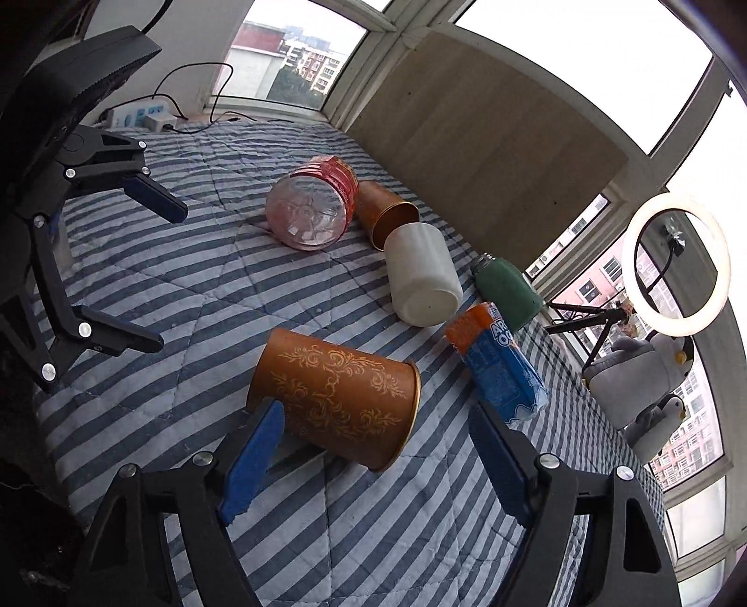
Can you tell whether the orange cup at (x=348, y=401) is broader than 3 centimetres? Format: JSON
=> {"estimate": true}
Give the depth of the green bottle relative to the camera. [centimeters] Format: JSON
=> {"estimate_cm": 39.7}
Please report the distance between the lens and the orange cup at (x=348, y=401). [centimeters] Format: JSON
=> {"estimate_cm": 14.0}
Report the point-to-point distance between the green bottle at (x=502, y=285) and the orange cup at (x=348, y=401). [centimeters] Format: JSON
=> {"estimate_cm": 34.1}
